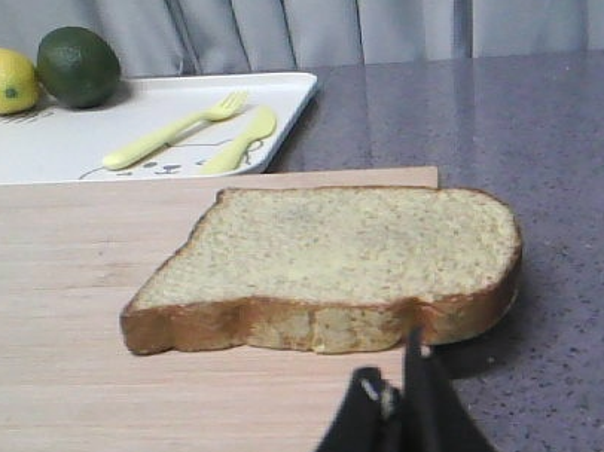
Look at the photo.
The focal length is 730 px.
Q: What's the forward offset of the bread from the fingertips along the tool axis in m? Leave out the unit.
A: 0.153
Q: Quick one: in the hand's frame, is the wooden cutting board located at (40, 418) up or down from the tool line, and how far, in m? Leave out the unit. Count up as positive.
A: -0.072
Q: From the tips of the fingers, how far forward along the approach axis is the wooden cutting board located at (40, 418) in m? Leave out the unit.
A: 0.100
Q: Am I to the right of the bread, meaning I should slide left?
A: Yep
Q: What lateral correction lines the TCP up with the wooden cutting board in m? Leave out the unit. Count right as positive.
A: -0.114
